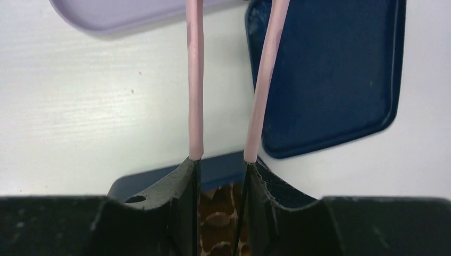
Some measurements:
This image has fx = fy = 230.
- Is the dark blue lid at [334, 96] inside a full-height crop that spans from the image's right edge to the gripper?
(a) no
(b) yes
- (b)
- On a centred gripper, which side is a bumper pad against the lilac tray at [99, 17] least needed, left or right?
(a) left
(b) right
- (b)
